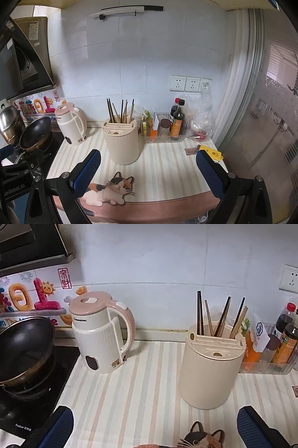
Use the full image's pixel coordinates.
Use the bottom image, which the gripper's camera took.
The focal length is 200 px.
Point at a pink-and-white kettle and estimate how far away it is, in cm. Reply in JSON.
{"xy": [102, 335], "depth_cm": 56.0}
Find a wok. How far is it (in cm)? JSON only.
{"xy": [19, 351], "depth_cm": 62.8}
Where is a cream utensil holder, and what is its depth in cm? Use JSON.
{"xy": [210, 371], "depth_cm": 43.0}
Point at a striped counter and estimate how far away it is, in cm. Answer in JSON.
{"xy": [140, 388], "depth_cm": 60.2}
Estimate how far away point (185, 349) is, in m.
0.469
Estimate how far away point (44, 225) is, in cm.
38.2
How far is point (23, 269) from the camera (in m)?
0.498
